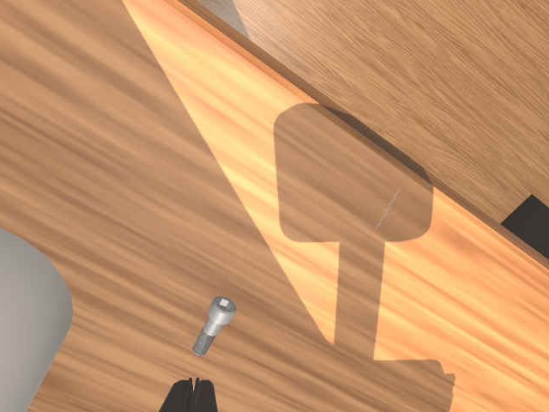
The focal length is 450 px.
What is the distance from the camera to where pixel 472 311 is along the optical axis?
0.583 ft

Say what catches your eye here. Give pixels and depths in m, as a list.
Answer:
- bolt (212,325): 0.168 m

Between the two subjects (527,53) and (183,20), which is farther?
(527,53)

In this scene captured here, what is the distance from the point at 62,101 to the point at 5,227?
51mm

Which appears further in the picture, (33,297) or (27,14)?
(33,297)

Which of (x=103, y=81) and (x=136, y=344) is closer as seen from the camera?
(x=103, y=81)

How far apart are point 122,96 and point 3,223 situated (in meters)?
0.063

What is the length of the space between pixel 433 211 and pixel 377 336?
58 mm

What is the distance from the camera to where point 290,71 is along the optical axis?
156 mm

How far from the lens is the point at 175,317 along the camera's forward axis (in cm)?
17.5

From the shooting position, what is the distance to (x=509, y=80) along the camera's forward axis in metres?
0.885

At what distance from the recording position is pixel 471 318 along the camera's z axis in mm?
180

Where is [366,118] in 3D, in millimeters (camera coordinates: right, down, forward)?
(186, -178, 912)

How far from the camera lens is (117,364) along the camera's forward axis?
185 millimetres

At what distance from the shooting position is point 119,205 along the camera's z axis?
0.152m

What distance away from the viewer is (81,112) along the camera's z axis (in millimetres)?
137

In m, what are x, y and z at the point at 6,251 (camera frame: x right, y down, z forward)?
(-0.087, 0.015, 0.148)

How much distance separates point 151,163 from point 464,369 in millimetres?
154
